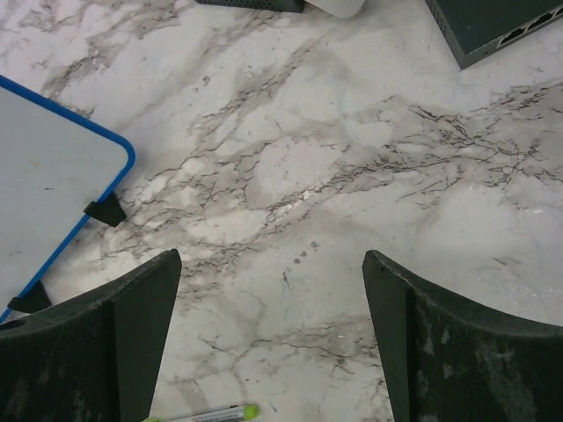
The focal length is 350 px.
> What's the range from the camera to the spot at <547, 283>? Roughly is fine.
roughly 20 centimetres
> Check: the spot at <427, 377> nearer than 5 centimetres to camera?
nope
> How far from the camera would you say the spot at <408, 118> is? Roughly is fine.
roughly 23 centimetres
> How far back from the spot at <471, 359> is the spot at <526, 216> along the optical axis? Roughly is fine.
roughly 14 centimetres
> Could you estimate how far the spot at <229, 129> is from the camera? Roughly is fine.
roughly 28 centimetres
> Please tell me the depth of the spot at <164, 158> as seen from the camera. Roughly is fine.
roughly 31 centimetres
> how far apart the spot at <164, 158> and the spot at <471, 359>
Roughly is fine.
roughly 29 centimetres
